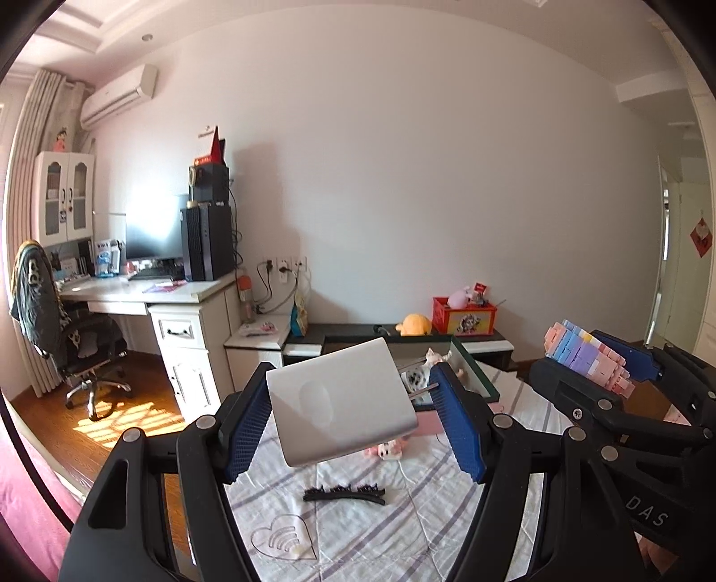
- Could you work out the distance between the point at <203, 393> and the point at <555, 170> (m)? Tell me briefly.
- Best guess: 2.5 m.
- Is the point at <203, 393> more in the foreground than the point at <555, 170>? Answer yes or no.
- yes
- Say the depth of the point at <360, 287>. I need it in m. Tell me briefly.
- 1.5 m or so.
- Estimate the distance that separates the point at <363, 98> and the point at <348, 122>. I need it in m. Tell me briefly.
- 0.2 m or so.
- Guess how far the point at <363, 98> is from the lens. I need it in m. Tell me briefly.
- Roughly 1.3 m from the viewpoint.
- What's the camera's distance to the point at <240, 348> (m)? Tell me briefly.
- It's 1.2 m away.
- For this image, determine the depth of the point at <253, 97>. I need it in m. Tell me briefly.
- That's 1.3 m.
